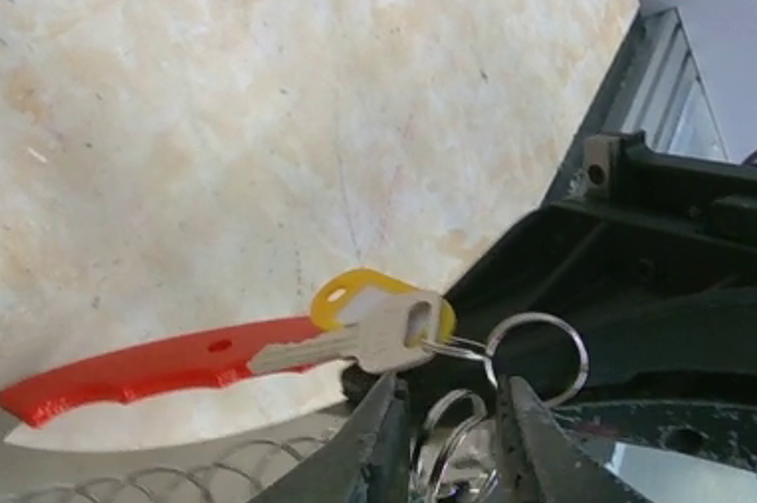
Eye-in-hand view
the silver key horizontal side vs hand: left
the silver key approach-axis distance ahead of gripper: 2.5 cm
